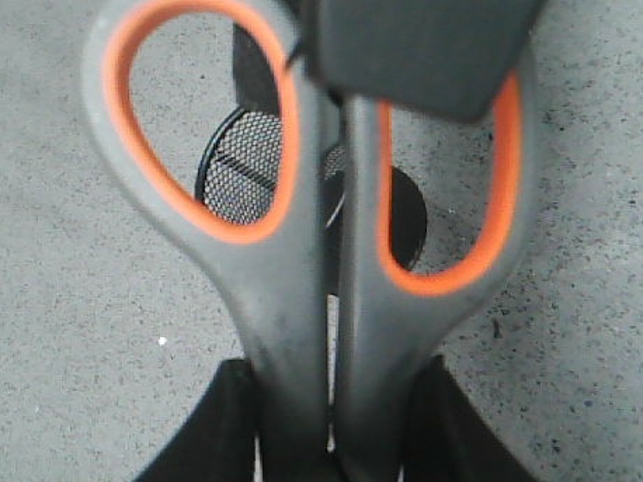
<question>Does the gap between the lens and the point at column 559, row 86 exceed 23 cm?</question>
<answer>Yes.</answer>
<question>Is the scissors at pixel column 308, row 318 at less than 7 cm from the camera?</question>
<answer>No.</answer>
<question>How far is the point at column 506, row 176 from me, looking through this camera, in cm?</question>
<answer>~11.2 cm.</answer>
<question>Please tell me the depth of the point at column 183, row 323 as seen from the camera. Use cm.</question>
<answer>~44.2 cm.</answer>
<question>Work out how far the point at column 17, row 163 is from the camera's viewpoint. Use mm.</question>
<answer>~570 mm.</answer>
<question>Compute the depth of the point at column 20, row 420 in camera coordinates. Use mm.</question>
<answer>~488 mm.</answer>
